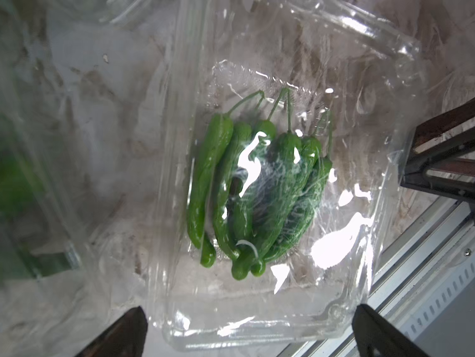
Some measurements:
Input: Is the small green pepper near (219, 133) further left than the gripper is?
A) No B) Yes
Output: B
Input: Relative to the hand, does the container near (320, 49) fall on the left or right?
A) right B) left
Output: A
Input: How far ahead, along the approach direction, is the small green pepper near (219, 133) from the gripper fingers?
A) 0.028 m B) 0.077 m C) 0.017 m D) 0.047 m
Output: B
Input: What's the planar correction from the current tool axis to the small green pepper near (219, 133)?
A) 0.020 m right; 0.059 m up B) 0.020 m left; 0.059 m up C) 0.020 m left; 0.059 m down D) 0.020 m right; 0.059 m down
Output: B
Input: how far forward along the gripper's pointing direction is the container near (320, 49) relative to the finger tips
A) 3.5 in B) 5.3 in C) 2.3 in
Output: B
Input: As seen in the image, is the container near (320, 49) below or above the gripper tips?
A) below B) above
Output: B
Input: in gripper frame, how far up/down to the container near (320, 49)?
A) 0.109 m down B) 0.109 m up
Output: B
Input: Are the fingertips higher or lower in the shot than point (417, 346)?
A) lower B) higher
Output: B
